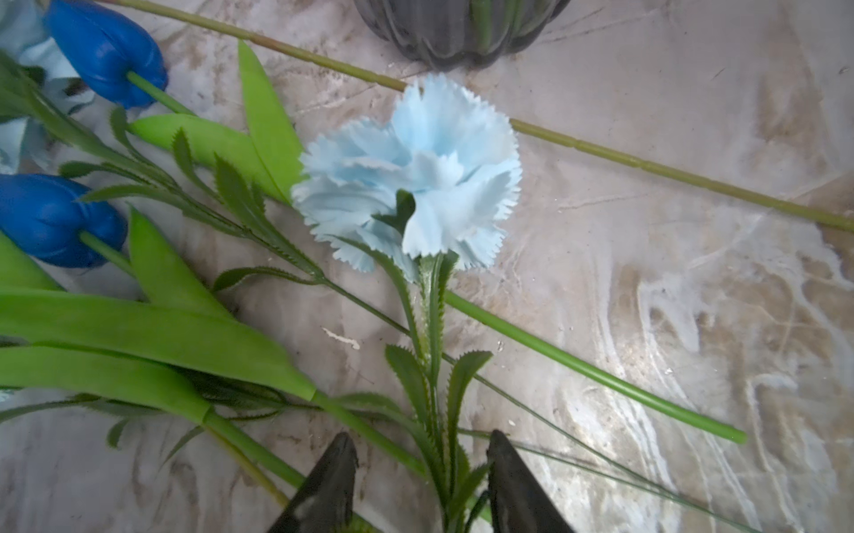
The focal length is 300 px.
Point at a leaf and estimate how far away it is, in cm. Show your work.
Location: (277, 143)
Edge pixels: (248, 129), (285, 111)
Apparent size = √((285 − 248)² + (129 − 111)²) = 41 px
Actual size ≈ 1.7 cm
Depth = focal length × actual size ÷ apparent size = 300 × 1.7 ÷ 41 = 12.4 cm
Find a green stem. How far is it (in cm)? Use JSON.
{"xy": [283, 47], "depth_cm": 14.7}
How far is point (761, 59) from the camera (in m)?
0.124
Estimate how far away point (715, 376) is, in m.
0.113
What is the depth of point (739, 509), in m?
0.107
